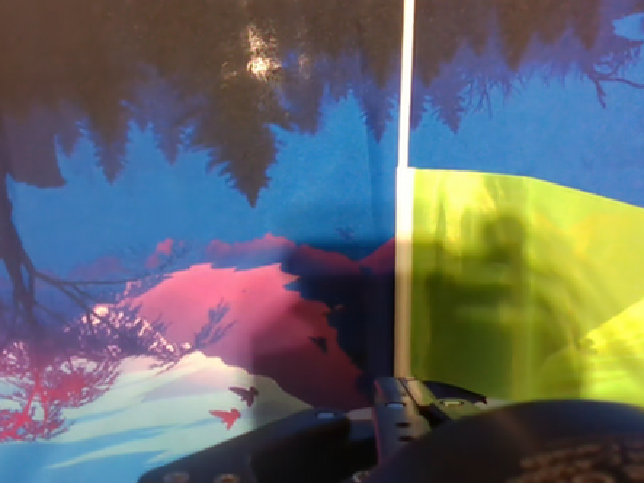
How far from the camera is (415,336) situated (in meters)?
0.437

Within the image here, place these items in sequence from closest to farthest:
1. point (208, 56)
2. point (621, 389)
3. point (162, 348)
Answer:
point (208, 56) → point (162, 348) → point (621, 389)

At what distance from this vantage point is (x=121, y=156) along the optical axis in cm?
40.4

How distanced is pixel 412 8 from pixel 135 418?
1.034ft

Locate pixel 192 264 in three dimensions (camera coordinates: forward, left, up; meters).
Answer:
(0.418, 0.083, -0.014)

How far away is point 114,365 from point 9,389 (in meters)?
0.070

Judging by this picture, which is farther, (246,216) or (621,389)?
(621,389)

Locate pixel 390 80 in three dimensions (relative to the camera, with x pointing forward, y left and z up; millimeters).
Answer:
(408, -42, 99)

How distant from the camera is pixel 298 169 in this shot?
41.3cm

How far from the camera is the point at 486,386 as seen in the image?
44.7 centimetres

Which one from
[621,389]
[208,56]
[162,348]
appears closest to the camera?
[208,56]

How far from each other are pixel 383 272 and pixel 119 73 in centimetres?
20.6

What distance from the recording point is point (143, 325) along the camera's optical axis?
42.2 centimetres

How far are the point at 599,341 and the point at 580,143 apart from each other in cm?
13.2

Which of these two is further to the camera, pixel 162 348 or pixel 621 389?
pixel 621 389

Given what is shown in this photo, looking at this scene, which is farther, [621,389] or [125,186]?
[621,389]

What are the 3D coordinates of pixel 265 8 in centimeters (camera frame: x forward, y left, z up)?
(39.6, 3.4, 14.1)

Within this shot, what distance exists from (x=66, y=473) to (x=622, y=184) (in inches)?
16.15

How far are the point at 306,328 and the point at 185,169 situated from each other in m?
0.129

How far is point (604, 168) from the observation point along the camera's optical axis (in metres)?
0.427

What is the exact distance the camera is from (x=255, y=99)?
15.92 inches

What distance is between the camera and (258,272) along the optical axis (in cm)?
42.2

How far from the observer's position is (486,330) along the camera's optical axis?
0.440 metres
